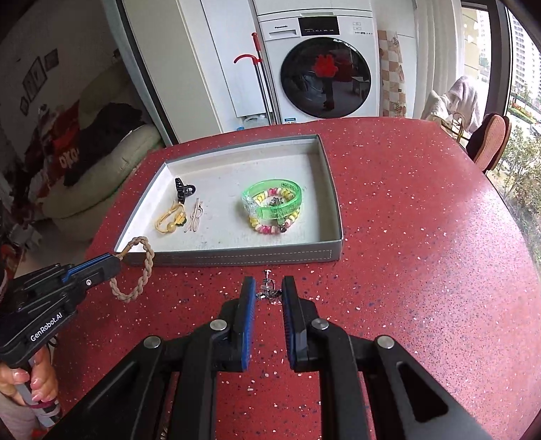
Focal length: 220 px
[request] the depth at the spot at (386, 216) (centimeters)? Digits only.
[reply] 24.3
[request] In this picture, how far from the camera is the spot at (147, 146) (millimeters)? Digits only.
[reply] 932
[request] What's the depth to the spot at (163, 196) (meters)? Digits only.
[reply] 0.362
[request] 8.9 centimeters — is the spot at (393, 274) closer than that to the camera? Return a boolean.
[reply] false
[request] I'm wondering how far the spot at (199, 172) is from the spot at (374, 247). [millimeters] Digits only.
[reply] 319
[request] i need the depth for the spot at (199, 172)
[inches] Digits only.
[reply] 15.1
